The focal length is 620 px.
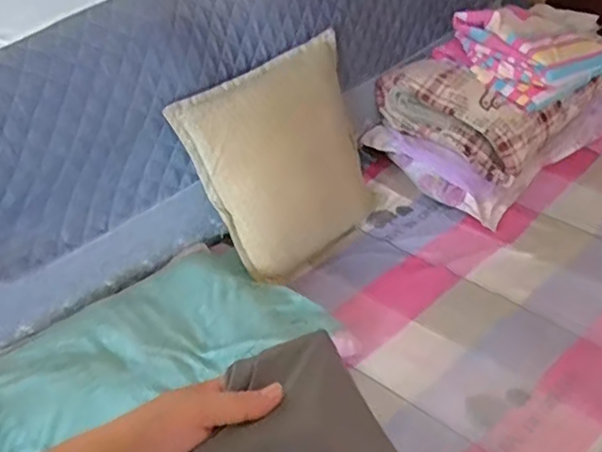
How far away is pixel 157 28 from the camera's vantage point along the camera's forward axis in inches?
43.07

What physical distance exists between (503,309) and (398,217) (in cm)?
32.7

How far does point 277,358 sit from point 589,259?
1079 mm

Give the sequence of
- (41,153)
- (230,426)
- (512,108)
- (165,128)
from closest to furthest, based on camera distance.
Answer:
(230,426), (41,153), (165,128), (512,108)

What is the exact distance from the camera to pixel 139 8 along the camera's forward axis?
1069mm

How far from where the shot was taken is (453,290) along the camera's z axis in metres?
1.26

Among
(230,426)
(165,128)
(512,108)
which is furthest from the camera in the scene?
(512,108)

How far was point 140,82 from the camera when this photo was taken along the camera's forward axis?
3.538ft

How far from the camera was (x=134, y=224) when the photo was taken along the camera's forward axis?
3.776 feet

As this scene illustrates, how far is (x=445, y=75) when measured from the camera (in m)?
1.46

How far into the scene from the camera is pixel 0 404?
0.99 meters

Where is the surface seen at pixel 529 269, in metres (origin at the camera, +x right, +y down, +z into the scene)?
(0.473, 0.090, 1.296)

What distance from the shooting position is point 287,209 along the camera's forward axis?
126.8 cm

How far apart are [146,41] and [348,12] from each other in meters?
0.53

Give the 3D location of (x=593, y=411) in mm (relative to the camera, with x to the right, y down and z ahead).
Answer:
(489, 310, 1044)

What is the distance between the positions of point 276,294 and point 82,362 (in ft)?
1.17

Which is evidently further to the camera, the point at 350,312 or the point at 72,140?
the point at 350,312

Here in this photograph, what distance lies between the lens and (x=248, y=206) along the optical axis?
1.22m

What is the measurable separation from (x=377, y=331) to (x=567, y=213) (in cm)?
55.4

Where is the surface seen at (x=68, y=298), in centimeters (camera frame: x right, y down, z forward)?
(-40.9, 12.8, 109.7)

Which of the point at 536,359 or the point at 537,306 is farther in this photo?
the point at 537,306

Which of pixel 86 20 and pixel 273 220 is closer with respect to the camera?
pixel 86 20

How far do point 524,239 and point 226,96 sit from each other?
717 millimetres
